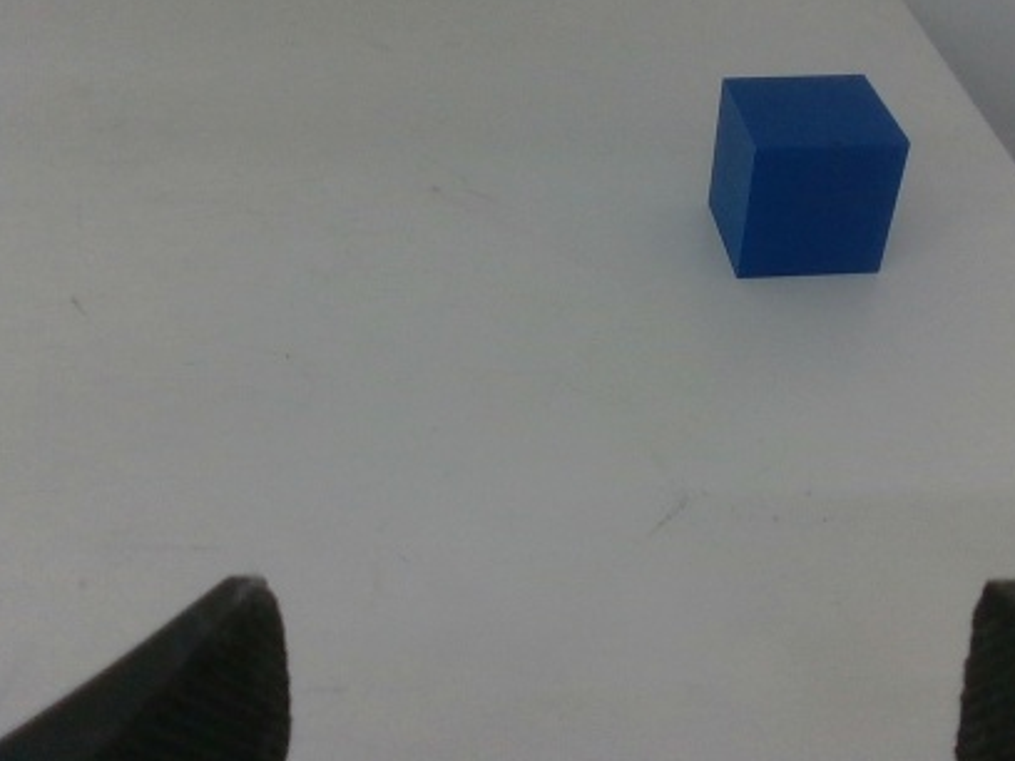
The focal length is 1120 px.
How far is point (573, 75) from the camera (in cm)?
51.0
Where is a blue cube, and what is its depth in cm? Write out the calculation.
Location: (812, 145)
Edges: (806, 78), (811, 272)
Size in pixels = sqrt((811 - 806)^2 + (272 - 78)^2) = 194 px
Actual size: about 6.6 cm
Distance from the camera = focal length * actual size / size in pixels = 1120 * 6.6 / 194 = 38.1 cm
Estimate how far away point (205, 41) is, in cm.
53.0
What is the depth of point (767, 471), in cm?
31.4
